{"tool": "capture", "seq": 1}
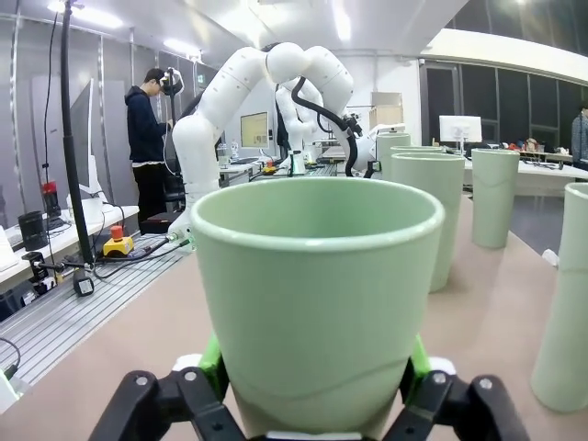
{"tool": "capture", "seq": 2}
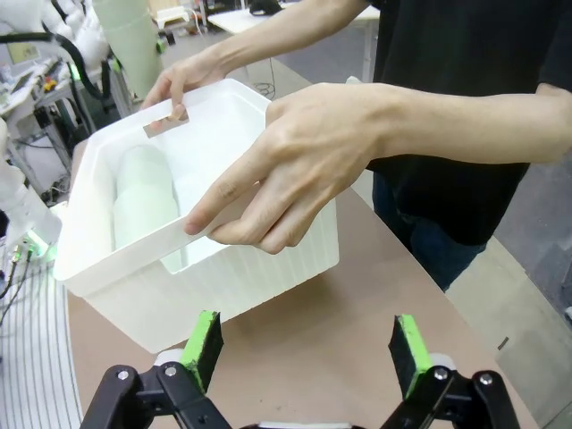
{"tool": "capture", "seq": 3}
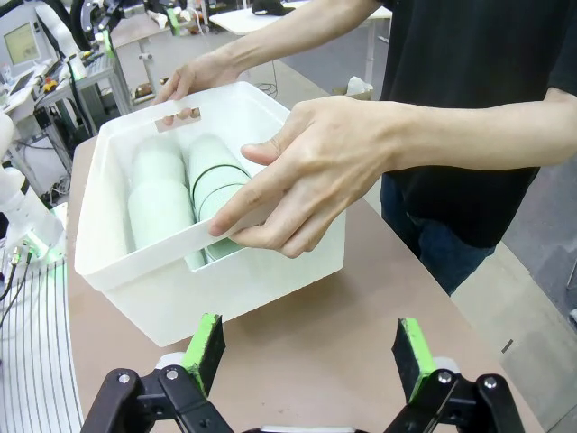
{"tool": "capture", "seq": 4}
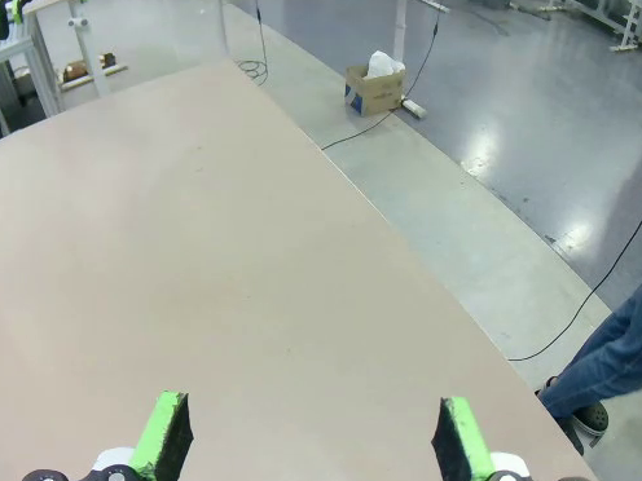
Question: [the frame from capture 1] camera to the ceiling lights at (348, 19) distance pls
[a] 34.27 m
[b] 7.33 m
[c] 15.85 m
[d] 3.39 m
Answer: d

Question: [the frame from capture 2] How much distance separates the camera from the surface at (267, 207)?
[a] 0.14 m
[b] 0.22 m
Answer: b

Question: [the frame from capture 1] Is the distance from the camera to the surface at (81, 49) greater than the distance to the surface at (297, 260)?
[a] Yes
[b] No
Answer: a

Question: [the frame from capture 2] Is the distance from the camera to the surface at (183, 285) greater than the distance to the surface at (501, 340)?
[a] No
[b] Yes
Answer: a

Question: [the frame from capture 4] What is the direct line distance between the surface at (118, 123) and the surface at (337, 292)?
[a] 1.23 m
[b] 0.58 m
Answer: b

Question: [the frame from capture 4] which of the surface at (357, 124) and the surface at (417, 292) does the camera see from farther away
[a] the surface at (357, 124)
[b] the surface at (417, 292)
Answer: a

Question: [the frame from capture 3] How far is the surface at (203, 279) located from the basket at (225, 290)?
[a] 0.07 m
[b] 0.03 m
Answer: b

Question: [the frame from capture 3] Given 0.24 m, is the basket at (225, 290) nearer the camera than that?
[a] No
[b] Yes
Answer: a

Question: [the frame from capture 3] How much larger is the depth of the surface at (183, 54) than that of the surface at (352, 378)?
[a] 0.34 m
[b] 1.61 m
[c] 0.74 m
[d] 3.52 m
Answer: d

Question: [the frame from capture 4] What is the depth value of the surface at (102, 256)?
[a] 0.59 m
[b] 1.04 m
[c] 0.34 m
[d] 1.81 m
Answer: a

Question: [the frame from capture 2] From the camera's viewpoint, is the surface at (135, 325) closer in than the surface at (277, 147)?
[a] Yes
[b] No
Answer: b

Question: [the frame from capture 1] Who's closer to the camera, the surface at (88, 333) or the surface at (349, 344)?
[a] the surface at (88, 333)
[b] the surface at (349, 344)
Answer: b

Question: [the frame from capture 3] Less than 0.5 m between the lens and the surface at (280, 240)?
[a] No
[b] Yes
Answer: b

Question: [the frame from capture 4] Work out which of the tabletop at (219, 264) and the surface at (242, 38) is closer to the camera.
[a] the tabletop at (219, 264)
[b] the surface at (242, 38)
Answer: a

